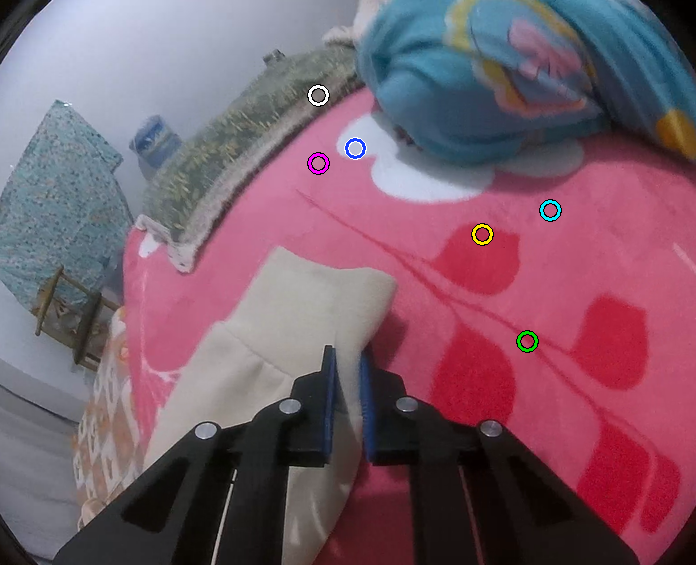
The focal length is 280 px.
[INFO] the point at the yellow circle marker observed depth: 0.14 m
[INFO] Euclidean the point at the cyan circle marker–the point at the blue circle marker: 0.19 m
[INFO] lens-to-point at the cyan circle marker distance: 0.12 m
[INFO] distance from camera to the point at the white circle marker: 0.35 m
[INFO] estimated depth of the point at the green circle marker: 0.10 m
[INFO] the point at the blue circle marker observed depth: 0.25 m
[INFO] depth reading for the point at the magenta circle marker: 0.26 m
